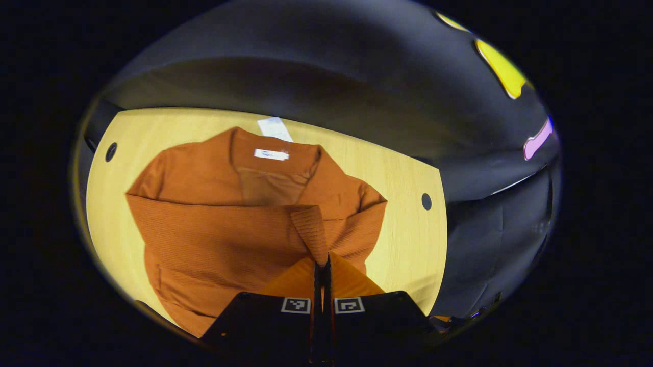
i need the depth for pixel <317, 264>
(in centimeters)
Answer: Approximately 11.6 cm.
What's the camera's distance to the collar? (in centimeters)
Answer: Approximately 25.6 cm.
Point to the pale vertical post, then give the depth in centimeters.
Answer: I can't tell, because I don't see any pale vertical post.
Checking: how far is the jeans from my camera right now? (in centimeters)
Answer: No jeans in view, so I can't say.
